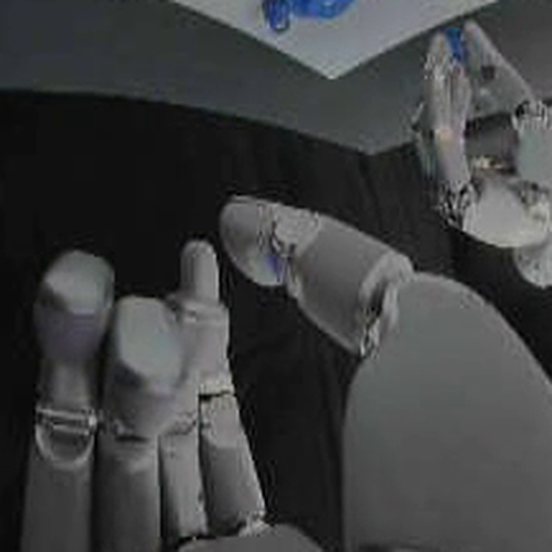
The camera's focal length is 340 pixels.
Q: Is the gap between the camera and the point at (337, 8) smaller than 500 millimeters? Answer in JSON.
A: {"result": true}
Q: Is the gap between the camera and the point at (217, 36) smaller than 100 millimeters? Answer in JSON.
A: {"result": false}
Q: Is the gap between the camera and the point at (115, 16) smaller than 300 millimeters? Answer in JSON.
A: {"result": true}
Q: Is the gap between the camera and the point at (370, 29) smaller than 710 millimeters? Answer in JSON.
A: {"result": true}
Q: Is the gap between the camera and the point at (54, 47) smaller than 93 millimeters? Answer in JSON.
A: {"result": false}
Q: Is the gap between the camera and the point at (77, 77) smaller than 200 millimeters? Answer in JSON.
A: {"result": false}
